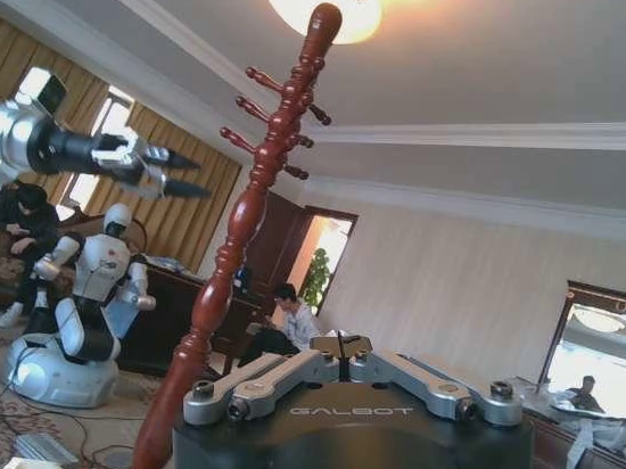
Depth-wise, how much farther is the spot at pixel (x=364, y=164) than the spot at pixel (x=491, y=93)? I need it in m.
About 1.86 m
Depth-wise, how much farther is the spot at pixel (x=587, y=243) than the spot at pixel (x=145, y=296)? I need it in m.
About 0.69 m
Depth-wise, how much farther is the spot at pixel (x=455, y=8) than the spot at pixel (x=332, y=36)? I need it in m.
About 1.02 m
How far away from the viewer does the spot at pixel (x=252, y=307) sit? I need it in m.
About 4.02 m
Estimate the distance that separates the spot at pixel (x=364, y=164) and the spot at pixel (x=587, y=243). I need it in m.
About 2.16 m
